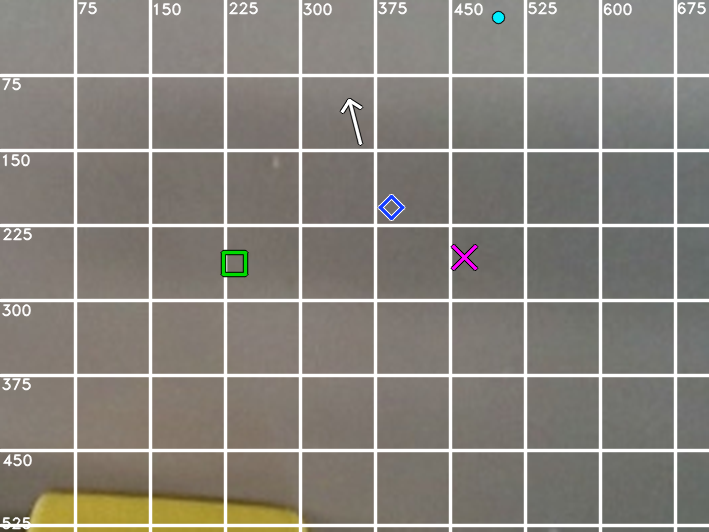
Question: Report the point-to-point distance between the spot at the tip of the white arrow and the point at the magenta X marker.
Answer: 33 mm

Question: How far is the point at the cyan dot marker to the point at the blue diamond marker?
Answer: 34 mm

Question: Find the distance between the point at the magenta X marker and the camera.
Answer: 180 mm

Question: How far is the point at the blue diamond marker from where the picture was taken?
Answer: 176 mm

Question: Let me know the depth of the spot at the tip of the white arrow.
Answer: 169 mm

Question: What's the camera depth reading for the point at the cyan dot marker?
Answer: 169 mm

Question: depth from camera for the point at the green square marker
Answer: 175 mm

